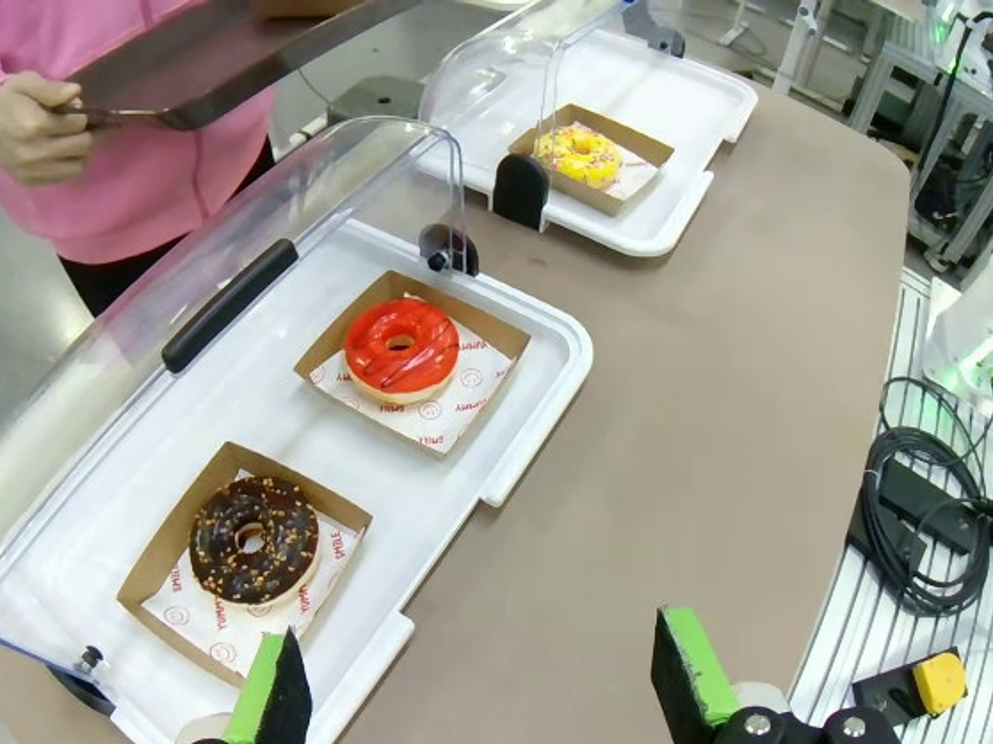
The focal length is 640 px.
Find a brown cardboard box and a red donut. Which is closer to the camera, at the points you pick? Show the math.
Brown cardboard box: pixel (171, 541), depth ≈ 41.9 cm
Red donut: pixel (401, 346), depth ≈ 50.3 cm
Comparison: 41.9 < 50.3
Closer: brown cardboard box
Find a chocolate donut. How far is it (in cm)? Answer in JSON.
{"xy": [255, 534], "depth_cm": 41.9}
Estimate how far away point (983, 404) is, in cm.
68.5
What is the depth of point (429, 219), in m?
0.51
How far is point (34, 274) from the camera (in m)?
1.82
